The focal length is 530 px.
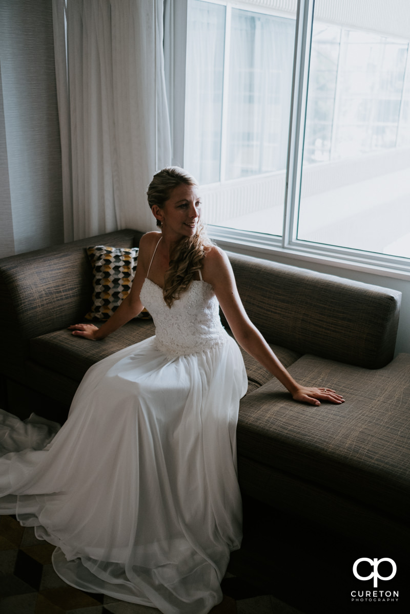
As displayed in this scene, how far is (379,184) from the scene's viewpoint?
109 inches

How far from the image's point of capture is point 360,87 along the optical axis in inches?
107

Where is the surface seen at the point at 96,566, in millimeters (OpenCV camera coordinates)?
(-373, 891, 1815)

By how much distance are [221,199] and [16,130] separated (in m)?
1.32

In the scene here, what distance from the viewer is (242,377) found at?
220 centimetres

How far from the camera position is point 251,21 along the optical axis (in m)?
3.00

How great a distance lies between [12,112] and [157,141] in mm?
880

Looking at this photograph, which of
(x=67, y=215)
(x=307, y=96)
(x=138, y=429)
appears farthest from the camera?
(x=67, y=215)

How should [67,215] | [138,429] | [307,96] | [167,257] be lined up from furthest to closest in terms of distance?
[67,215] → [307,96] → [167,257] → [138,429]

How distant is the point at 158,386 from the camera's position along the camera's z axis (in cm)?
195

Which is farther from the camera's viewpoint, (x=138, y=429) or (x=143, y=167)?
(x=143, y=167)

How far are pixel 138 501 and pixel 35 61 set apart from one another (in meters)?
2.72

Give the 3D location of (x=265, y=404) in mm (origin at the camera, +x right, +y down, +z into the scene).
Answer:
(236, 383, 2076)

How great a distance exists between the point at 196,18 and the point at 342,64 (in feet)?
3.22

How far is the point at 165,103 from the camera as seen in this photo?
10.3 feet

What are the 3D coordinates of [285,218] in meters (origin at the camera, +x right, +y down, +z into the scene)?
(0.46, -0.51, 3.06)

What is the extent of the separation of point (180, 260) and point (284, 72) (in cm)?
147

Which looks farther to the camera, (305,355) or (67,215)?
(67,215)

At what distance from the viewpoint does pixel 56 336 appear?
268 cm

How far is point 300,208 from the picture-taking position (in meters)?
3.09

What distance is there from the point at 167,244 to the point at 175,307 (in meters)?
0.29

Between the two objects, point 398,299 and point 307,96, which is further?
point 307,96

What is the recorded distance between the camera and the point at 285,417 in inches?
77.7
